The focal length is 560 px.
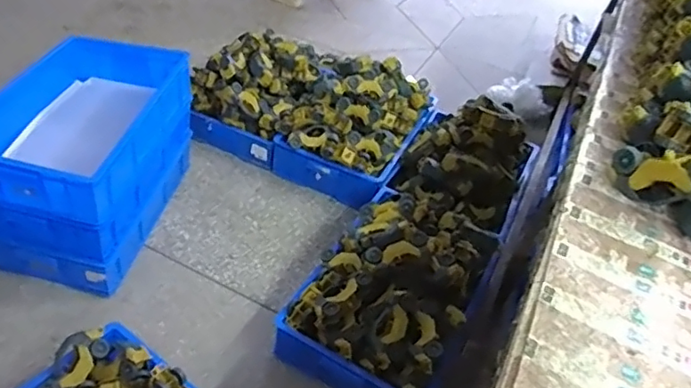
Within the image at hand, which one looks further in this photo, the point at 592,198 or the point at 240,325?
the point at 240,325

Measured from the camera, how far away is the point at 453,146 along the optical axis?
5.834 ft

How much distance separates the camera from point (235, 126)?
1.94 metres

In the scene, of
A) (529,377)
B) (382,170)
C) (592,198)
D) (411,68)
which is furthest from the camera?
(411,68)

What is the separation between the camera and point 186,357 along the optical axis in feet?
4.45

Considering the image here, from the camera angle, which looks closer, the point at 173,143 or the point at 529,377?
the point at 529,377

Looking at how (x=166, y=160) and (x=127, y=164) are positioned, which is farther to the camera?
(x=166, y=160)

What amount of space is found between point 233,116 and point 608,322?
4.839 feet

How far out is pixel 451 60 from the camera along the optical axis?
9.103 ft

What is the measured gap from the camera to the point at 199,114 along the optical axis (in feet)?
6.42

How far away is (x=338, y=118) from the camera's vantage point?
1.87 metres

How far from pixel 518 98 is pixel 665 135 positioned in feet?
4.97

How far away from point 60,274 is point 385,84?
121.4 cm

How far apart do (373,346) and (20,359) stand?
85.2cm

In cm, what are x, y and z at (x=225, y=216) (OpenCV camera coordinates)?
(-38.0, 7.1, 174.7)

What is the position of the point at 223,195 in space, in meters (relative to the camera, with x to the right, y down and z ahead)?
(-0.405, 0.004, 1.827)

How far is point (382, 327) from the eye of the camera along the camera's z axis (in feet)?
4.08

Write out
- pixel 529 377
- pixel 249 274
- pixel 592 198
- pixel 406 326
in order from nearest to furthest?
pixel 529 377 → pixel 592 198 → pixel 406 326 → pixel 249 274

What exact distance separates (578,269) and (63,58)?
150.6 centimetres

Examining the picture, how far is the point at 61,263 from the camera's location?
54.46 inches

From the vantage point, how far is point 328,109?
1.88 metres

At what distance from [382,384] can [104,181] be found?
0.78 m

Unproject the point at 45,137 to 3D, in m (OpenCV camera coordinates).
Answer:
(-0.833, -0.159, 1.497)
